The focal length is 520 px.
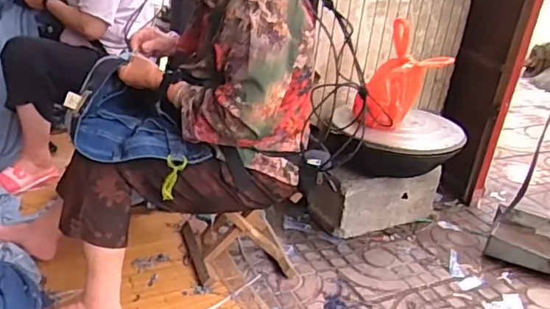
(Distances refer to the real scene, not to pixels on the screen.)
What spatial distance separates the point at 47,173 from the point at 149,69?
89.3cm

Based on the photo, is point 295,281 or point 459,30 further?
point 459,30

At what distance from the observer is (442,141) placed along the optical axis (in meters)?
1.40

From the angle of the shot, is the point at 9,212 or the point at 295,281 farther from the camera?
the point at 9,212

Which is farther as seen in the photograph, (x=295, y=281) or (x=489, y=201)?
(x=489, y=201)

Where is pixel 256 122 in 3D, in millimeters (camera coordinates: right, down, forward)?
(-35, -61, 983)

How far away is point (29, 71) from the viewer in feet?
5.18

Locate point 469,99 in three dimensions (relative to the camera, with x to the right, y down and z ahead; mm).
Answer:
(653, -184, 1722)

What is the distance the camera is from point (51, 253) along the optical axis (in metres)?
1.35

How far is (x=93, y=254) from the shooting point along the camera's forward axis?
1.09m

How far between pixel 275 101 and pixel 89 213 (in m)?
0.44

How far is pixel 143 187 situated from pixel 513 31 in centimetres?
116.3

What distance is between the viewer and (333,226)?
1.54 m

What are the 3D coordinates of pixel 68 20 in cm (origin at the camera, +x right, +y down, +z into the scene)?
(-68.8, -44.4, 172.7)

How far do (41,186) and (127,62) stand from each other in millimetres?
840

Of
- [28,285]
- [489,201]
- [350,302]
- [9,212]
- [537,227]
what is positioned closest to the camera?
[28,285]

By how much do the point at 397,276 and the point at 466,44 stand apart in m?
0.82

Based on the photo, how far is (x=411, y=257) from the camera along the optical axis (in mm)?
1486

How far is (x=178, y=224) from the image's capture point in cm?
156.0

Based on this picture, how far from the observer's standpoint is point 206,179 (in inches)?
43.85

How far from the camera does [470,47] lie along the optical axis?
5.548 feet

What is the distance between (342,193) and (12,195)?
100.4 cm

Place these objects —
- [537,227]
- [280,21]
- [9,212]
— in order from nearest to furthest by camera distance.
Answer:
[280,21] < [9,212] < [537,227]
